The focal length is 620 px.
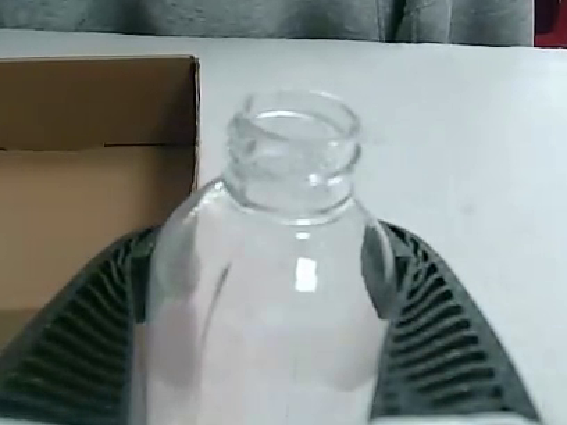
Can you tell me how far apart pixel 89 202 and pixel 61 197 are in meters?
0.018

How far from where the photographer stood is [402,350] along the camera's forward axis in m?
0.100

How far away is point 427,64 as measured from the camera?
1.769ft

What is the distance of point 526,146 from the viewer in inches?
17.22

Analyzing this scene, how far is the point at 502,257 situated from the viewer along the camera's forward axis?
34.2 centimetres

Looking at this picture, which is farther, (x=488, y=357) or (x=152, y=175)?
(x=152, y=175)

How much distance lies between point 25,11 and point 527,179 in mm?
452

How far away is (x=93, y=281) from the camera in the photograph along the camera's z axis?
0.114 metres

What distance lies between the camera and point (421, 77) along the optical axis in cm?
51.7

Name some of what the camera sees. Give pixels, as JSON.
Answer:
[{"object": "bottle", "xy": [274, 307]}]

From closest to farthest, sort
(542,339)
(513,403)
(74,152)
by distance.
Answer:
(513,403)
(542,339)
(74,152)

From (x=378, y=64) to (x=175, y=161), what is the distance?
0.219m

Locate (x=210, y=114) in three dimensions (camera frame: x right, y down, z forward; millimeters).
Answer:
(-52, -69, 440)

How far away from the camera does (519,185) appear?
1.307 feet

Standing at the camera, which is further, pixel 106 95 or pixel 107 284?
pixel 106 95

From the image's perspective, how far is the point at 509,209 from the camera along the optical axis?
378mm

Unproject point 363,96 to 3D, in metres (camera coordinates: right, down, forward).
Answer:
(0.062, -0.090, 0.482)

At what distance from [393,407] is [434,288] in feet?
0.097
